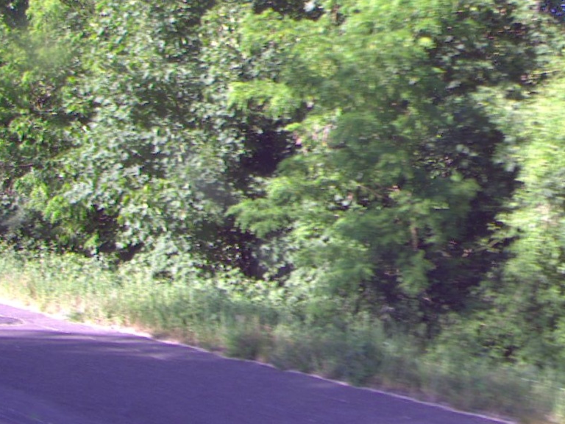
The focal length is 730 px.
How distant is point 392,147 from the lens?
8843mm

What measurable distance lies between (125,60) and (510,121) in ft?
21.4

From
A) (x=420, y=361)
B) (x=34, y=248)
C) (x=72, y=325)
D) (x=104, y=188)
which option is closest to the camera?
(x=420, y=361)

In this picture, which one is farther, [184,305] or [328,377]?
[184,305]

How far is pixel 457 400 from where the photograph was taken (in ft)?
23.0

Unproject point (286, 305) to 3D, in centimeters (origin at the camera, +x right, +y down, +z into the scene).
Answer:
(8, 134, 1075)

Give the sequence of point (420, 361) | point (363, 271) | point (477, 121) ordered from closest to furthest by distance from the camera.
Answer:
point (420, 361), point (363, 271), point (477, 121)

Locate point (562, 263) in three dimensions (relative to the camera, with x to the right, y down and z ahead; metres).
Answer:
(3.17, 0.56, 7.90)

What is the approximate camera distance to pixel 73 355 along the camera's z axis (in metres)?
8.20

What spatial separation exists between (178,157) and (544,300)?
6594 millimetres

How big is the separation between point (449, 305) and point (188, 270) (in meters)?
4.38

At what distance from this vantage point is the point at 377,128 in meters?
7.89

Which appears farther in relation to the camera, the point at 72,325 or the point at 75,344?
the point at 72,325

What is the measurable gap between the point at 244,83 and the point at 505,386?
713 cm

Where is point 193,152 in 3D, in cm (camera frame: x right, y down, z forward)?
(-143, -92, 1222)

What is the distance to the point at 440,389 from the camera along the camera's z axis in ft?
23.8

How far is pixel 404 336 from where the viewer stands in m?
9.37

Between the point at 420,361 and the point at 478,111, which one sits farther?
the point at 478,111

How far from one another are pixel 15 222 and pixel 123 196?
3.44 m

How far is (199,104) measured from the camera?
12.1m

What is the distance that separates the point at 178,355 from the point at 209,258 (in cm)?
429

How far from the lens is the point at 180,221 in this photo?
11.9 m

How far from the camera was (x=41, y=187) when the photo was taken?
15.4m
